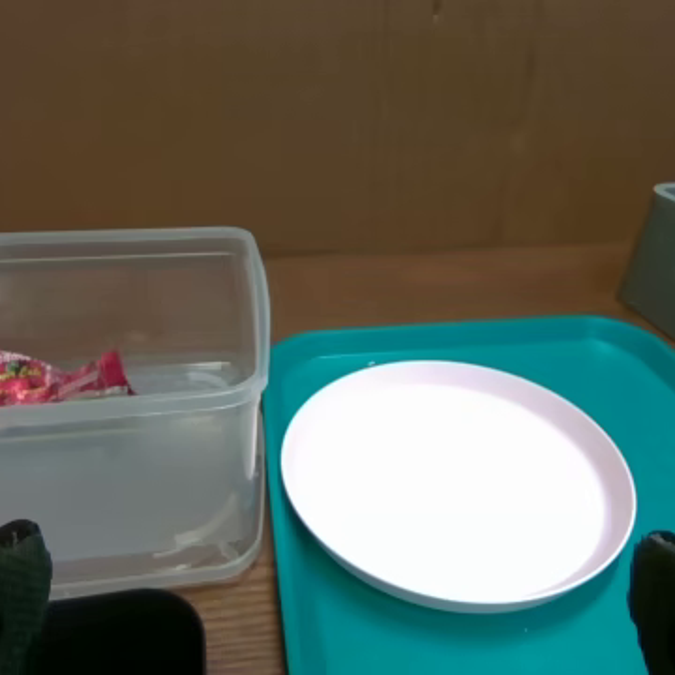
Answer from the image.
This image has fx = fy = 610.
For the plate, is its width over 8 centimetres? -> yes
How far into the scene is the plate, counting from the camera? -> 33.4 centimetres
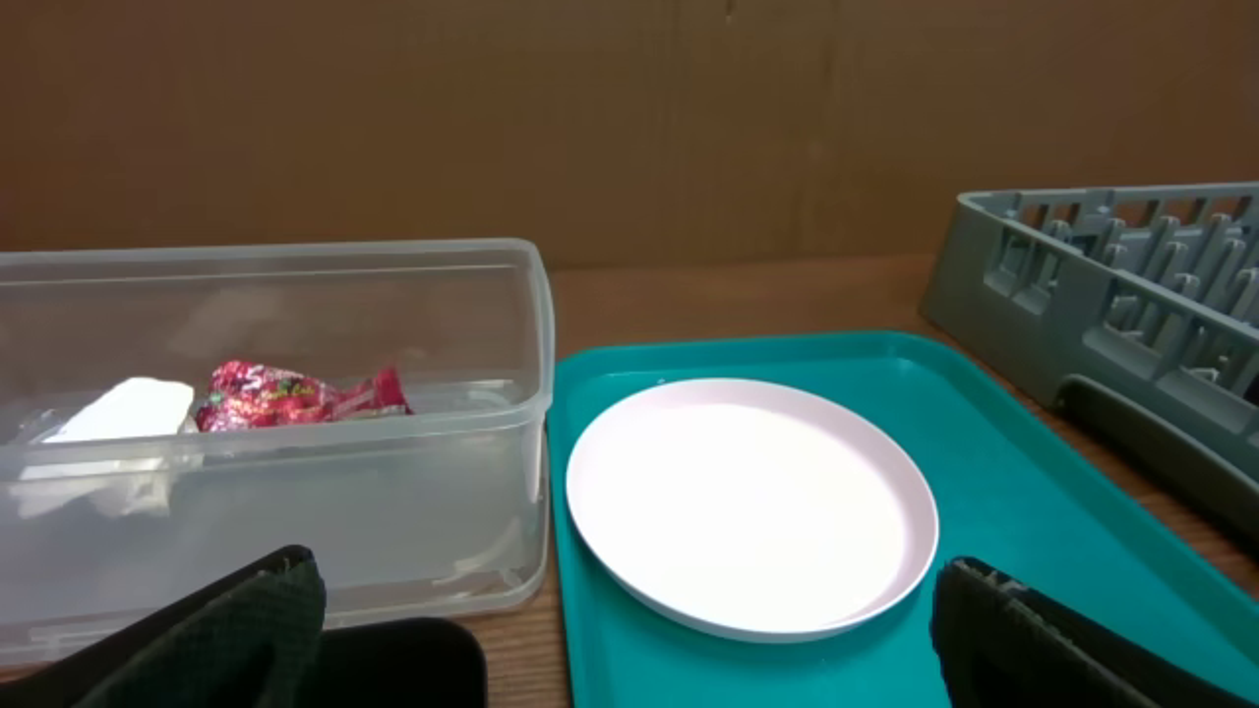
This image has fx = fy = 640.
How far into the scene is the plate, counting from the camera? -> 34.0 centimetres
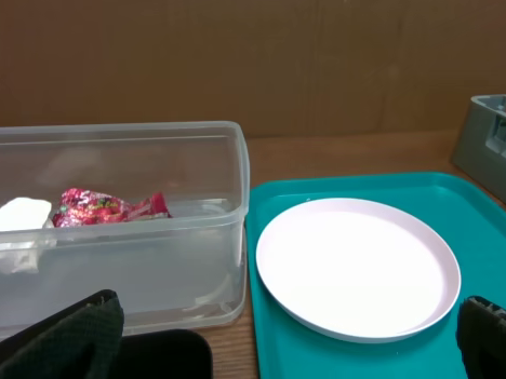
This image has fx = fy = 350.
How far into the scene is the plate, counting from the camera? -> 33.4 centimetres
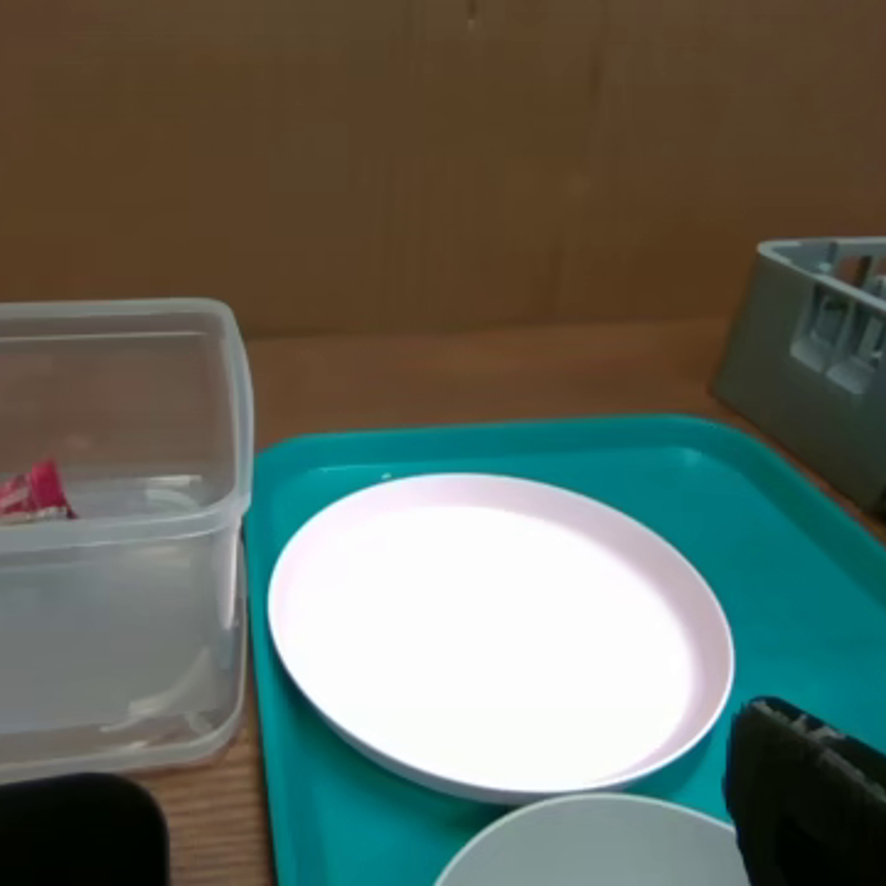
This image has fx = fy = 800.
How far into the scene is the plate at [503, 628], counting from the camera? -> 34.0 centimetres
